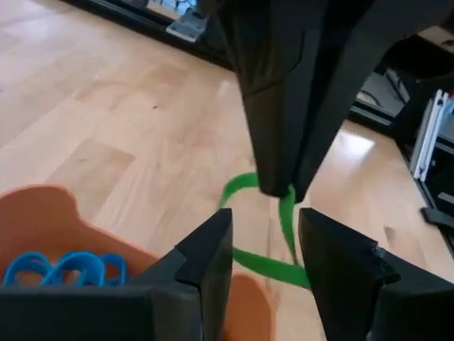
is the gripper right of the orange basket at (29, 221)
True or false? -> True.
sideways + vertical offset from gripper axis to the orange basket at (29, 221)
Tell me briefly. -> Go 12.9 cm left and 2.9 cm down.
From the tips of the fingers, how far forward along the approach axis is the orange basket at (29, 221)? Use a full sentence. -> The axial distance from the jaws to the orange basket at (29, 221) is 5.7 cm.
